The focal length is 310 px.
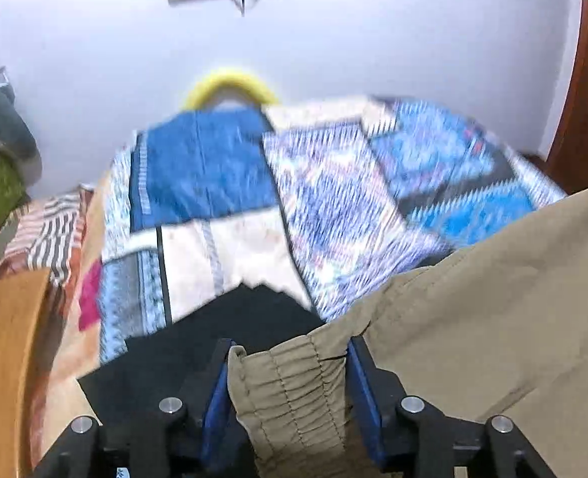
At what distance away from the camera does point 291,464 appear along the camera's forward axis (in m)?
0.10

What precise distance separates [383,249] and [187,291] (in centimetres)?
23.1

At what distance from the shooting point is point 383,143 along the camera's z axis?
0.47m

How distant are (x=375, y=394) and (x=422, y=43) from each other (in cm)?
149.2

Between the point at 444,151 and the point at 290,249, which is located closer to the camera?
the point at 290,249

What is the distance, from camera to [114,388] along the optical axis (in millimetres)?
236

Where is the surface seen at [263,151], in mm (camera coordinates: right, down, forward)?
(-45, -130, 447)

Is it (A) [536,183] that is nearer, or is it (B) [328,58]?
(A) [536,183]

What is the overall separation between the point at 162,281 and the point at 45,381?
9.79 inches

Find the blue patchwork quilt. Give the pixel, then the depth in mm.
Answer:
(326,182), 438 mm

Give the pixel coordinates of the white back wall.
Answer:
(391, 36)

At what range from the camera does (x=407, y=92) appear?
126.3 cm

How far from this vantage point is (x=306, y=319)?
0.30 metres

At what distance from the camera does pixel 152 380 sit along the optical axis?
24.8 cm

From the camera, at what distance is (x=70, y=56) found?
2.568 feet

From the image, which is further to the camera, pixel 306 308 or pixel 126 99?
pixel 126 99

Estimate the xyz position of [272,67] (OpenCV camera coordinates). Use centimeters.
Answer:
(-8.1, -67.2, 107.2)

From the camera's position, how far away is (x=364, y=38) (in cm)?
105.6

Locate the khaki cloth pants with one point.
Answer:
(506,307)

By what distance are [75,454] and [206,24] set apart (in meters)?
1.22
